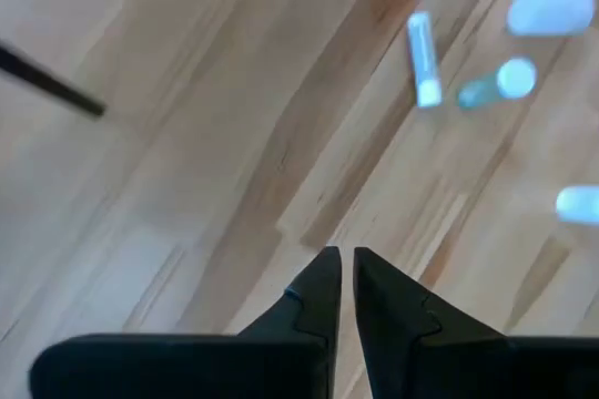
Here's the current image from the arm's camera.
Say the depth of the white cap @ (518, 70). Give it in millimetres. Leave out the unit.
254

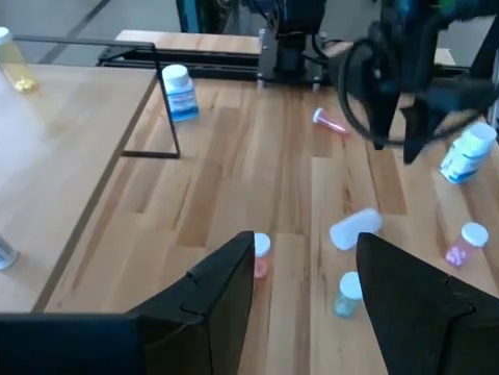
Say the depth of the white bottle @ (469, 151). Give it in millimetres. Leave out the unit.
453

